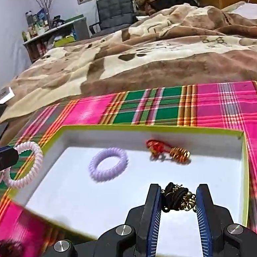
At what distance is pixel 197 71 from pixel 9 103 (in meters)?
0.799

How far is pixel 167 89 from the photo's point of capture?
40.5 centimetres

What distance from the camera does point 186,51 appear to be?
0.723 m

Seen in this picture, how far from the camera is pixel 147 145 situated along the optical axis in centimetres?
26.0

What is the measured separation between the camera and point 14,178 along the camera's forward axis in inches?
12.58

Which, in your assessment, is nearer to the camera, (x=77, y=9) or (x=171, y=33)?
(x=171, y=33)

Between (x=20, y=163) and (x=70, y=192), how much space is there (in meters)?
0.160

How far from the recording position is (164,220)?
0.185 meters

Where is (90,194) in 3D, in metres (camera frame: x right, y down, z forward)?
(-0.050, 0.079, 0.243)

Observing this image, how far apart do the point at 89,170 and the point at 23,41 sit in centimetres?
259.0

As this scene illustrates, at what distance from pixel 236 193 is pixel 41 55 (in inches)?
106.20

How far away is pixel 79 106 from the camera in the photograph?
0.456 m

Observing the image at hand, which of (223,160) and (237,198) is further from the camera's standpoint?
(223,160)

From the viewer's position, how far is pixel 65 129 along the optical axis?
0.337 meters

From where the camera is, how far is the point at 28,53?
2270 mm

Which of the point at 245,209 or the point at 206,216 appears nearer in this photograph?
the point at 206,216

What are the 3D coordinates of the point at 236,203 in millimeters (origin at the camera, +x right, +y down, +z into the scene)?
(104, 75, 171)
